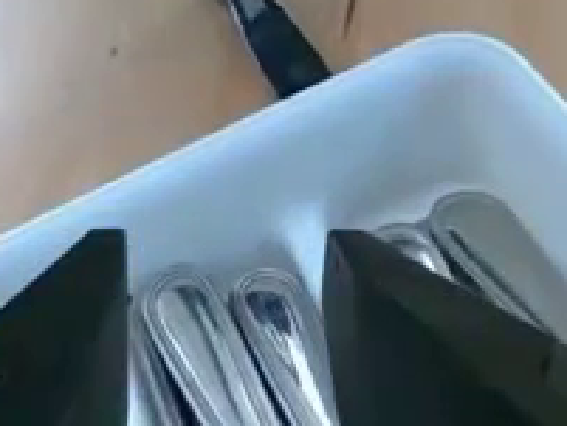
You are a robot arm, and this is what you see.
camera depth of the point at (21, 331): 7.5 centimetres
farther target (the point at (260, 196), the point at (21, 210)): The point at (21, 210)
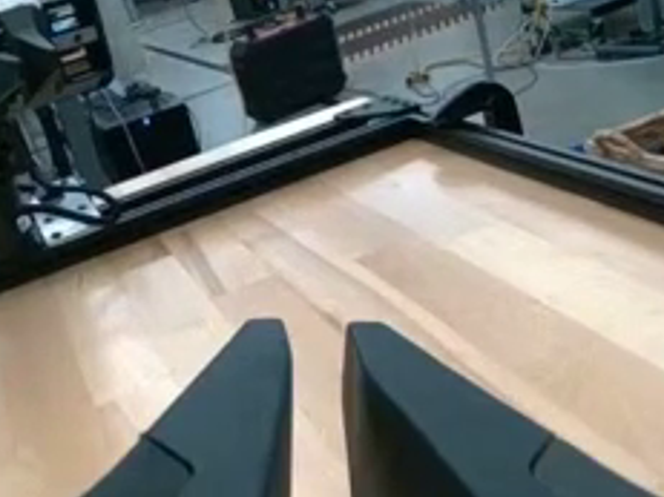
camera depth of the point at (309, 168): 77.8 centimetres
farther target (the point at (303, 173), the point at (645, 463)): The point at (303, 173)
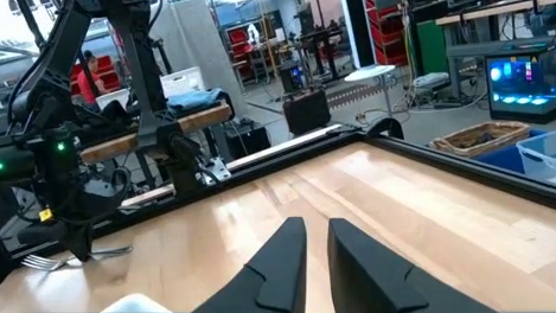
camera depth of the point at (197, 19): 183.3 centimetres
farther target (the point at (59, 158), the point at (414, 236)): The point at (59, 158)
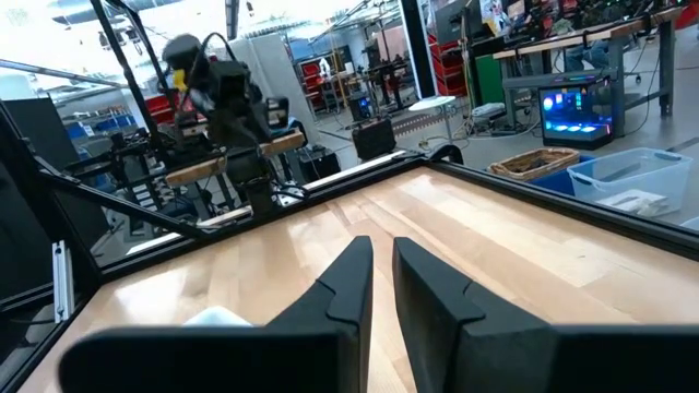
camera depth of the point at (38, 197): 62.8 centimetres
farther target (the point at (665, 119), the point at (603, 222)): The point at (665, 119)
